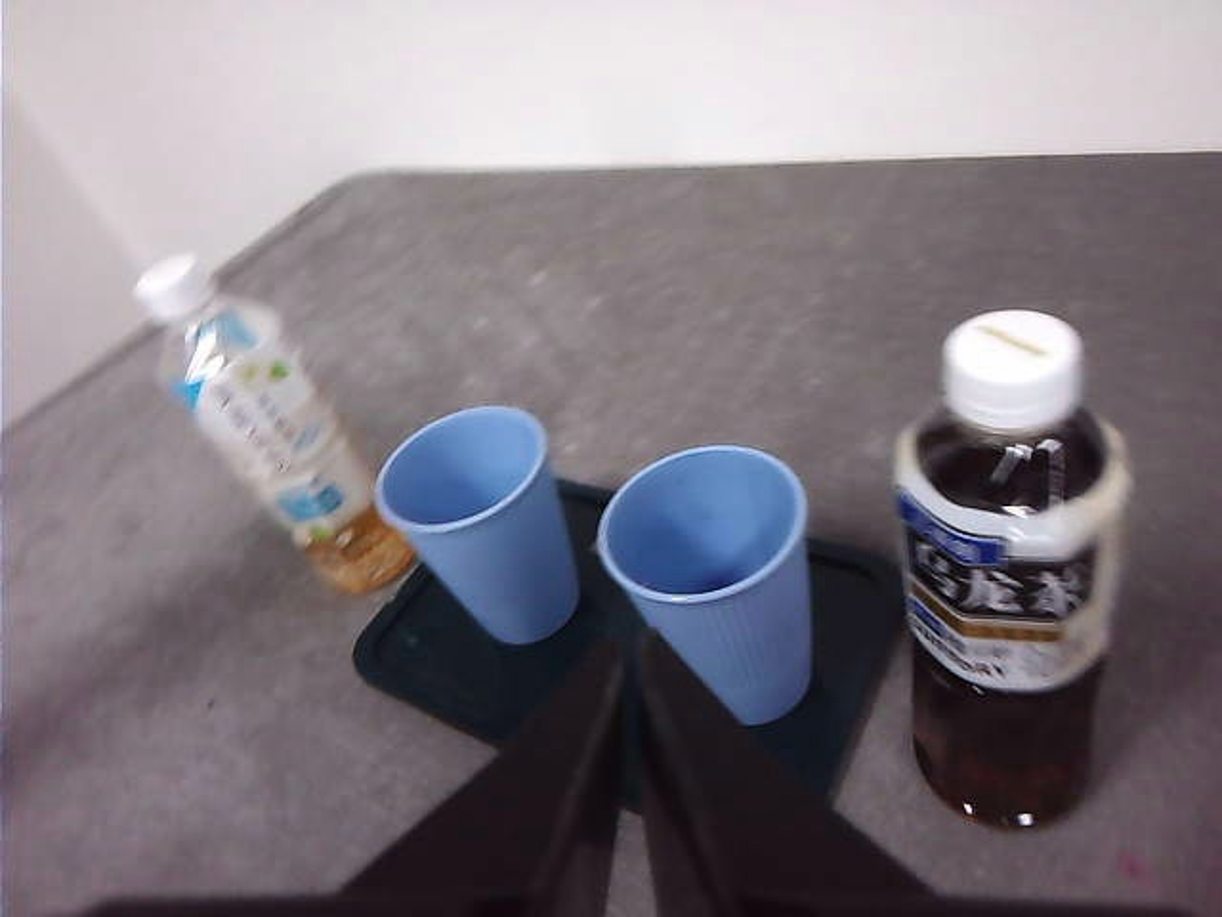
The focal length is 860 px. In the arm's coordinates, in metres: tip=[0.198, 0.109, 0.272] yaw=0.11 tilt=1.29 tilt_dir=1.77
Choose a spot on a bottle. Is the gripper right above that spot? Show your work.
Bottle: pixel (1012, 476)
Where the gripper would land: below the image
Gap right in the image ≈ 0.084 m
Gap up in the image ≈ 0.093 m
Image right, in the arm's axes = (cos(yaw), sin(yaw)) = (cos(0.11), sin(0.11)) = (0.994, 0.110)
Image up, in the arm's axes = (-sin(yaw), cos(yaw)) = (-0.110, 0.994)
Move = gap right × image right + gap up × image up = 0.084 × (0.994, 0.110) + 0.093 × (-0.110, 0.994) = (0.073, 0.102) m
New position = tip + move = (0.198, 0.109) + (0.073, 0.102) = (0.271, 0.211) m
Length of the move = √(0.073² + 0.102²) = 0.125 m
Lined up (within 0.02 m)? 0.125 ≥ 0.02, so no
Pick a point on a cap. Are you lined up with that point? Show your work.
Cap: pixel (1012, 363)
Where the gripper would land: below the image
Gap right in the image ≈ 0.088 m
Gap up in the image ≈ 0.107 m
Image right, in the arm's axes = (cos(yaw), sin(yaw)) = (cos(0.11), sin(0.11)) = (0.994, 0.110)
Image up, in the arm's axes = (-sin(yaw), cos(yaw)) = (-0.110, 0.994)
Move = gap right × image right + gap up × image up = 0.088 × (0.994, 0.110) + 0.107 × (-0.110, 0.994) = (0.076, 0.116) m
New position = tip + move = (0.198, 0.109) + (0.076, 0.116) = (0.274, 0.225) m
Length of the move = √(0.076² + 0.116²) = 0.139 m
Lined up (within 0.02 m)? 0.139 ≥ 0.02, so no
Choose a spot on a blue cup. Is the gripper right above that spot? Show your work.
Blue cup: pixel (464, 488)
Where the gripper would land: below the image
Gap right in the image ≈ -0.133 m
Gap up in the image ≈ 0.262 m
Image right, in the arm's axes = (cos(yaw), sin(yaw)) = (cos(0.11), sin(0.11)) = (0.994, 0.110)
Image up, in the arm's axes = (-sin(yaw), cos(yaw)) = (-0.110, 0.994)
Move = gap right × image right + gap up × image up = -0.133 × (0.994, 0.110) + 0.262 × (-0.110, 0.994) = (-0.161, 0.246) m
New position = tip + move = (0.198, 0.109) + (-0.161, 0.246) = (0.037, 0.355) m
Length of the move = √((-0.161)² + 0.246²) = 0.294 m
Lined up (within 0.02 m)? 0.294 ≥ 0.02, so no
